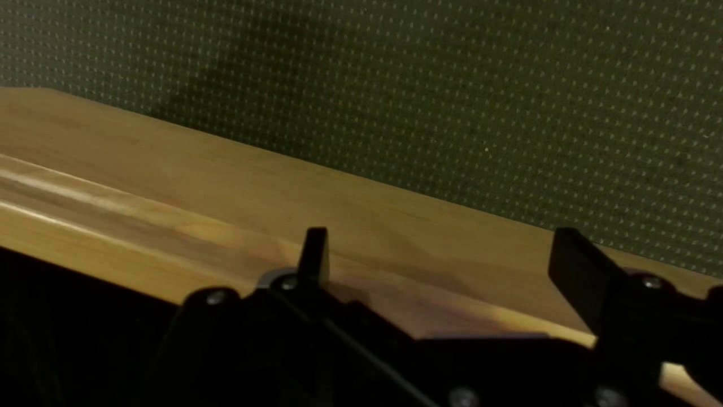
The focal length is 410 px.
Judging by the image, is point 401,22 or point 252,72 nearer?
point 401,22

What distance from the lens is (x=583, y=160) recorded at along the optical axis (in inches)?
31.93

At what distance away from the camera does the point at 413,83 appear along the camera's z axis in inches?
32.74

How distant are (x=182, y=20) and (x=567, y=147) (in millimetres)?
833

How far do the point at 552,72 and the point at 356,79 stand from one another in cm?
37.6

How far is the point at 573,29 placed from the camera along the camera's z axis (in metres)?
0.758

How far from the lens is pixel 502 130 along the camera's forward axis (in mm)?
824

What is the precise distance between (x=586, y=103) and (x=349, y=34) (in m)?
0.476

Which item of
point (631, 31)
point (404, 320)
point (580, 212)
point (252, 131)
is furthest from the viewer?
point (252, 131)

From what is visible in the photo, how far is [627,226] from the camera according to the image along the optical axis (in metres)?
0.829

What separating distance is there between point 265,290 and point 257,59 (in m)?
0.849

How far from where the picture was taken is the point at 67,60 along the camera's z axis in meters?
0.942

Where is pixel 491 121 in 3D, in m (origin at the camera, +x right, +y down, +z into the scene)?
(0.256, -0.166, 0.823)

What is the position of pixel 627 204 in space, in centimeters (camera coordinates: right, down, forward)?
(52.1, 0.0, 81.8)

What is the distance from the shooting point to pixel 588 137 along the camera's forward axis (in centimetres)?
79.9

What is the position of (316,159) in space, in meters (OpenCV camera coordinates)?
(-0.103, -0.099, 0.909)

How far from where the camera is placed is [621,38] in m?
0.747

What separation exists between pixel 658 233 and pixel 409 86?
0.574 metres

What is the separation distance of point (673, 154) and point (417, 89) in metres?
0.496

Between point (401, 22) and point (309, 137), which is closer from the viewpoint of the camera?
point (401, 22)

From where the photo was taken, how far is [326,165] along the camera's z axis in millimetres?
907

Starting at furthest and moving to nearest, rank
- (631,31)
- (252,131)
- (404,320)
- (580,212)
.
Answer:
(252,131) → (580,212) → (631,31) → (404,320)
